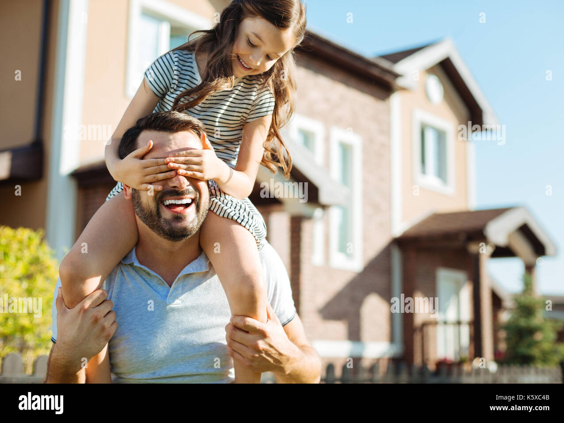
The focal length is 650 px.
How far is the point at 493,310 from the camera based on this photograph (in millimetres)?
17545

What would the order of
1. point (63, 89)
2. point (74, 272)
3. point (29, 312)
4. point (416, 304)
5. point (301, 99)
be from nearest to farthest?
point (74, 272) → point (29, 312) → point (63, 89) → point (301, 99) → point (416, 304)

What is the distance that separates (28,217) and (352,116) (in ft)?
21.2

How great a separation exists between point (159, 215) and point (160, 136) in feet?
0.94

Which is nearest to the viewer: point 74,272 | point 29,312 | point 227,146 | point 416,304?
point 74,272

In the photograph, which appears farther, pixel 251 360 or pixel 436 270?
pixel 436 270

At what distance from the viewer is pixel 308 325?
33.6 feet

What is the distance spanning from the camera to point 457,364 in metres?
12.6

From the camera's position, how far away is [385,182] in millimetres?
13228

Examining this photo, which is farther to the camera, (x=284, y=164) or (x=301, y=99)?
(x=301, y=99)

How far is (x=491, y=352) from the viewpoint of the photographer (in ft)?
44.8

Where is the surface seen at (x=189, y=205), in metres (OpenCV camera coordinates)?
(-0.32, -0.02, 2.27)

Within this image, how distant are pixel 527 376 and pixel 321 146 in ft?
17.7

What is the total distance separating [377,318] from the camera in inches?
503

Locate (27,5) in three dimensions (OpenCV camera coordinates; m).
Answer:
(-3.55, -2.87, 9.03)

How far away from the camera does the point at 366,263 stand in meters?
12.6

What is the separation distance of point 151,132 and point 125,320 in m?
0.70

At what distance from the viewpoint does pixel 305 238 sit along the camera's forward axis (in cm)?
938

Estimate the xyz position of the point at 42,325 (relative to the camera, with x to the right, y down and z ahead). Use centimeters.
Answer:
(-233, 111, 630)

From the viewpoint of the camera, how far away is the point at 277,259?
9.10 ft

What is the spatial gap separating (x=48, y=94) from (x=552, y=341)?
1096 centimetres

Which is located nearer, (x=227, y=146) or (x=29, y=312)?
(x=227, y=146)

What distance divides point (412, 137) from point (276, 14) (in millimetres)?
11912
